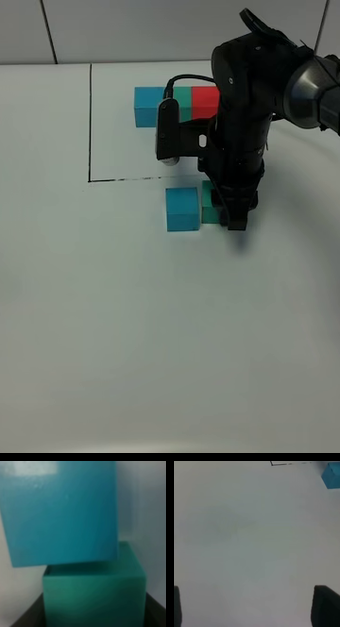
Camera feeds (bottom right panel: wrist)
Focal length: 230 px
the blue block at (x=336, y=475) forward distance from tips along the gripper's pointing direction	13.6 in
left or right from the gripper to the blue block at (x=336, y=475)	right
